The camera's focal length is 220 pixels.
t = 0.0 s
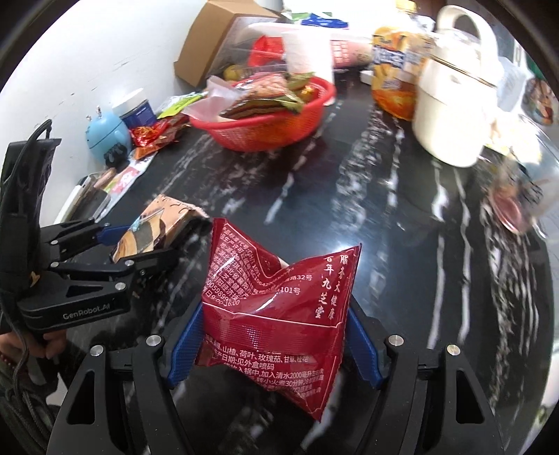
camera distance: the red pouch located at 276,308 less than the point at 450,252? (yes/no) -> yes
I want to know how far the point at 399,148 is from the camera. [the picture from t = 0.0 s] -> 210 mm
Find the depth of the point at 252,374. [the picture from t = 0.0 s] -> 84 mm
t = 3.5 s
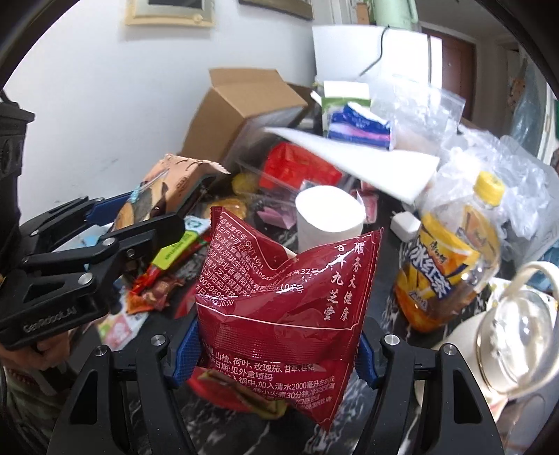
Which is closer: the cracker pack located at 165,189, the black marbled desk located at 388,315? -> the cracker pack
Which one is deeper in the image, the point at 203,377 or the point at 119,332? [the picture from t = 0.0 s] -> the point at 119,332
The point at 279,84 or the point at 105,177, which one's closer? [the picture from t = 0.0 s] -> the point at 279,84
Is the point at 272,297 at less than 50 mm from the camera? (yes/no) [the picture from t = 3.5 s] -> no
